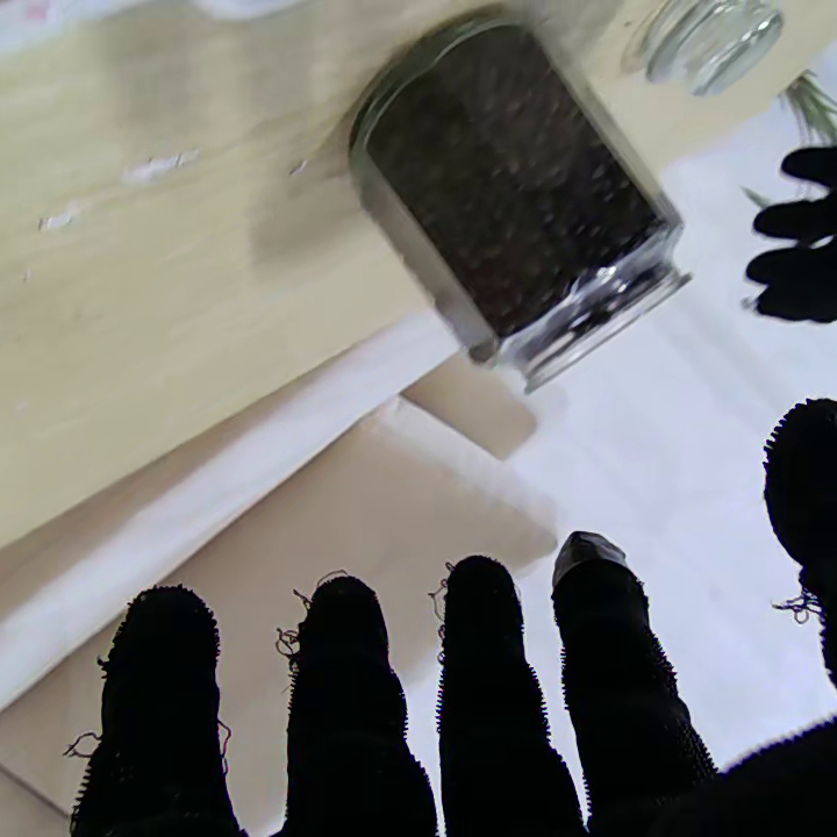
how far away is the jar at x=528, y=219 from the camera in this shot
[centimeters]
25.3

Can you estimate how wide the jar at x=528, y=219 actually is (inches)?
4.2

